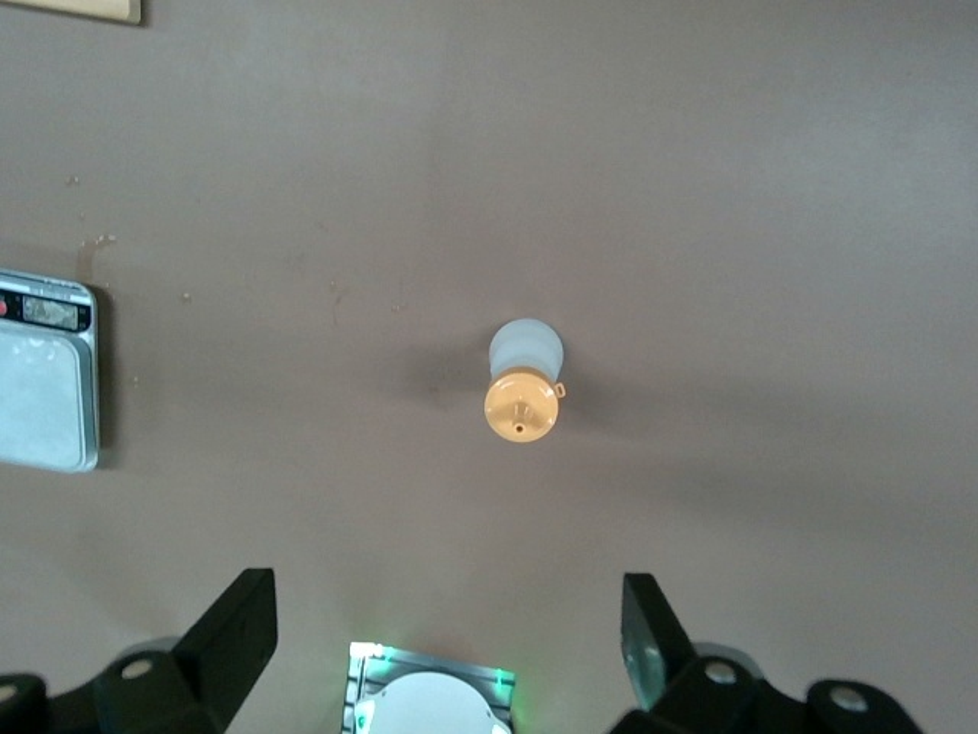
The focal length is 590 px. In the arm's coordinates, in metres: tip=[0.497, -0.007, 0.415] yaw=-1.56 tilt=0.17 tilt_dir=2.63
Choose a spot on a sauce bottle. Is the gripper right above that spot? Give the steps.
Sauce bottle: at (524, 381)
Going straight down, the gripper lands at: (512, 322)
Offset right in the picture ≈ 0.015 m
Offset up in the picture ≈ -0.015 m
Picture right, in the arm's axes = (cos(yaw), sin(yaw)) = (cos(-1.56), sin(-1.56)) = (0.011, -1.000)
Picture up, in the arm's axes = (-sin(yaw), cos(yaw)) = (1.000, 0.011)
Move = offset right * picture right + offset up * picture up = 0.015 * (0.011, -1.000) + (-0.015) * (1.000, 0.011) = (-0.015, -0.015) m
Target = tip + move = (0.497, -0.007) + (-0.015, -0.015) = (0.482, -0.022) m
Length of the move = sqrt((-0.015)^2 + (-0.015)^2) = 0.021 m
Lined up (within 0.02 m)? 0.021 >= 0.02, so no
